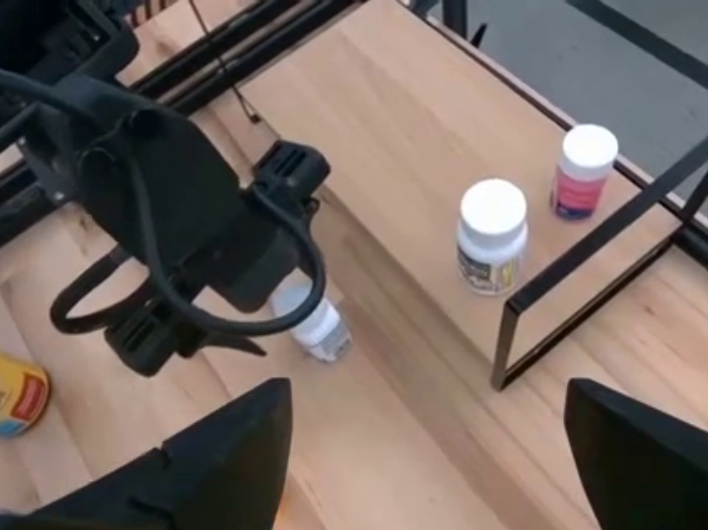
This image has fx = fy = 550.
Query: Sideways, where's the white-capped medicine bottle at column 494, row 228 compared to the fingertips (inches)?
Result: 2.5 inches right
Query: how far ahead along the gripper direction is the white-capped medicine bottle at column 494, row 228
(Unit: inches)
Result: 10.2 inches
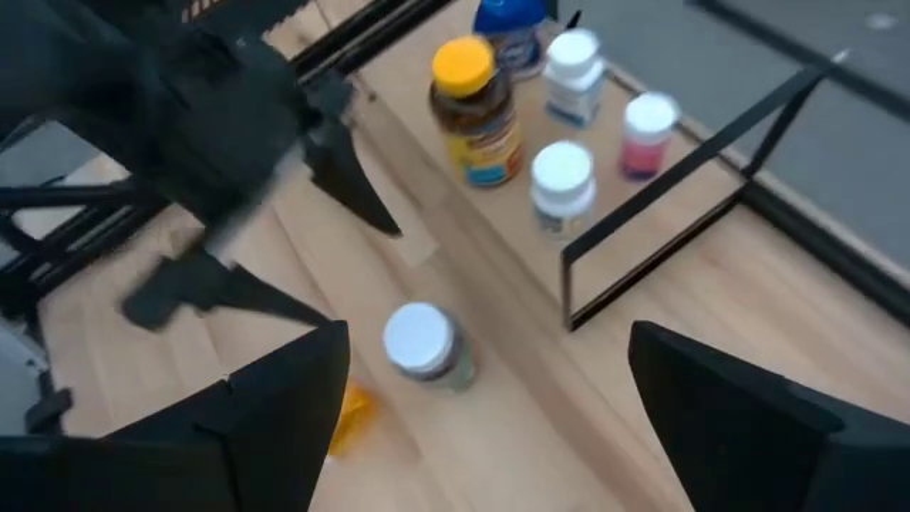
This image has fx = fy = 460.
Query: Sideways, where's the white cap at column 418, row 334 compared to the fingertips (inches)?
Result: 1.4 inches left
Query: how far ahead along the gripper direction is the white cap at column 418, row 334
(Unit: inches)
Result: 8.2 inches
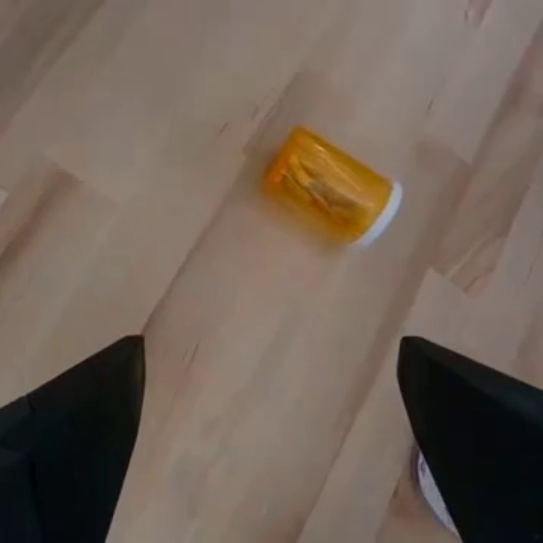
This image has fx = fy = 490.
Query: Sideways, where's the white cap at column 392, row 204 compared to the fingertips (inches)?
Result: 2.9 inches right
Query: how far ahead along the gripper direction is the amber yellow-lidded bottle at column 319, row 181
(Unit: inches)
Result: 6.5 inches
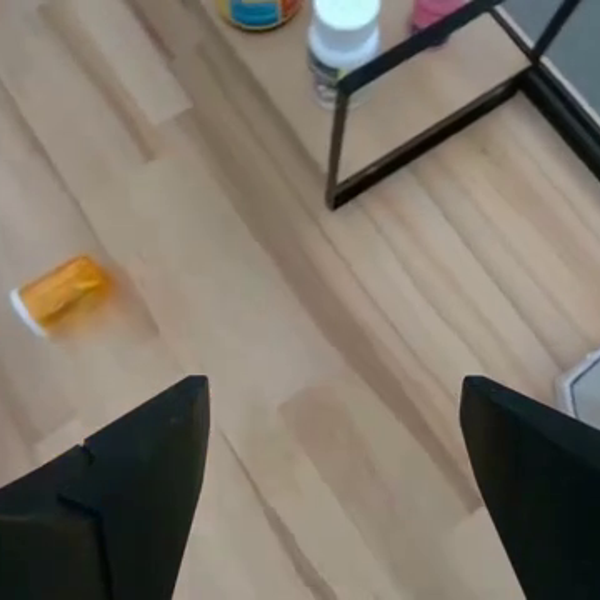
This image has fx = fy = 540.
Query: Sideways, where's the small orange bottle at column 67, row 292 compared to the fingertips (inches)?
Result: 7.3 inches left
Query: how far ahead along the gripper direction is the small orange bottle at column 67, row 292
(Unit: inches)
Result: 12.1 inches
